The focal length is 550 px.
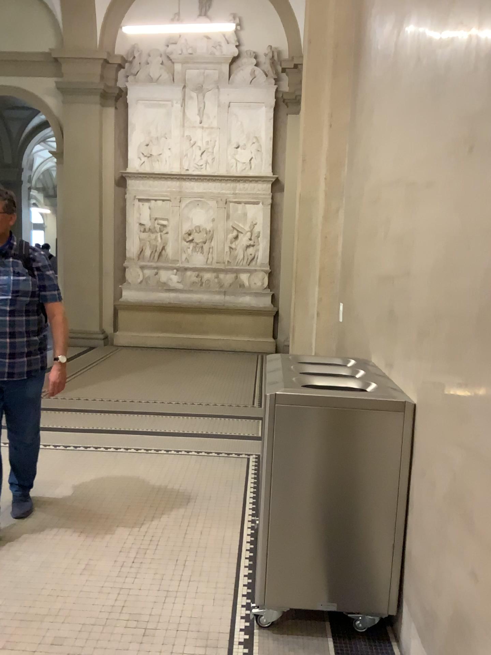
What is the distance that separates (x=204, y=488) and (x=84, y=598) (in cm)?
128

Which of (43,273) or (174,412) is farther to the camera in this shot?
(174,412)

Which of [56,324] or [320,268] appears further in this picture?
[320,268]

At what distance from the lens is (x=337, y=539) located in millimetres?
2191

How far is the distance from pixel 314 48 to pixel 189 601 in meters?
4.24

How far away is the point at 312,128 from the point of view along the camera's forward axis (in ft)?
15.4

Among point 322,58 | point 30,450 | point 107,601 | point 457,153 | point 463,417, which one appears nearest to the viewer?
point 463,417

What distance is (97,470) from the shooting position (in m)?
3.85

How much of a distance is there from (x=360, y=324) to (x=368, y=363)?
15.5 inches

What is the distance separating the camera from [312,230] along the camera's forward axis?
4.61m

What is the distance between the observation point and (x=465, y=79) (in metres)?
1.70

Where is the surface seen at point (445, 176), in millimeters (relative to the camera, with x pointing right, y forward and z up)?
(669, 1845, 502)

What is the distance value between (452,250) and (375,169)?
1.48 m

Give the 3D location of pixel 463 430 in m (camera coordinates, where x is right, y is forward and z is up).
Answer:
(0.63, 1.59, -0.30)

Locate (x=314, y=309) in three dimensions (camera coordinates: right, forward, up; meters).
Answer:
(0.56, 4.52, 0.13)

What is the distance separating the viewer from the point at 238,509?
332 centimetres

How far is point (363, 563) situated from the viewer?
7.22ft

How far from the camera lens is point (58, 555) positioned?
276 centimetres

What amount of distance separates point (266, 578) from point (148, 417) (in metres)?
2.82

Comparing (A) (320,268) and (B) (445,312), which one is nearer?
(B) (445,312)

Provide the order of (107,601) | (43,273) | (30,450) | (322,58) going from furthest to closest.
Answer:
(322,58) → (30,450) → (43,273) → (107,601)

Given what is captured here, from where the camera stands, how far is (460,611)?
1543mm

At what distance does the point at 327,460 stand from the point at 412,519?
0.38m
